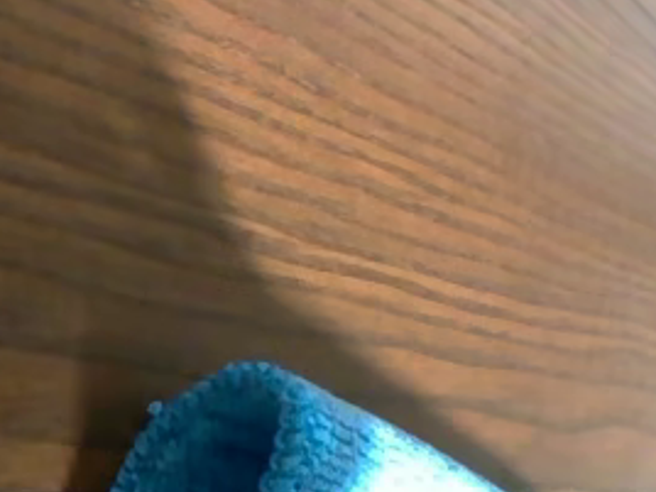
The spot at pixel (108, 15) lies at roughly 126 mm from the camera.
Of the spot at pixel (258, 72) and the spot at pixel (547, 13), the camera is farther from the spot at pixel (547, 13).
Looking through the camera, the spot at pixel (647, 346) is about 328 mm away.
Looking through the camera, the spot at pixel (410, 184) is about 195 mm away.
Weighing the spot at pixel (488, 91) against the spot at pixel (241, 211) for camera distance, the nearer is the spot at pixel (241, 211).
